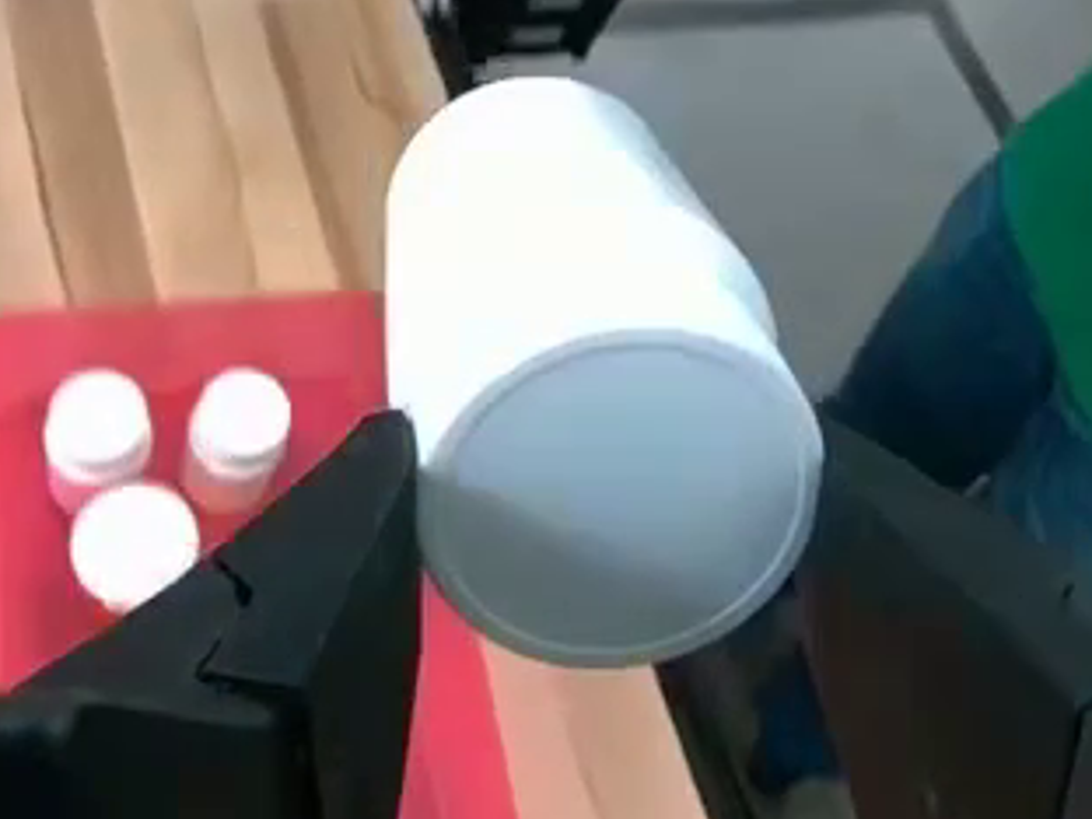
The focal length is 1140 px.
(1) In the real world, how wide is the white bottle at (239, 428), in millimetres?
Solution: About 38 millimetres across.
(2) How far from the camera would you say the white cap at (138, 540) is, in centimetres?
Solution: 42.7 centimetres, roughly.
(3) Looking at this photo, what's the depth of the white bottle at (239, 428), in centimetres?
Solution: I'd estimate 45.9 centimetres.
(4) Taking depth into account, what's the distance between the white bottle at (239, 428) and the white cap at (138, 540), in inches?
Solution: I'd say 2.3 inches.
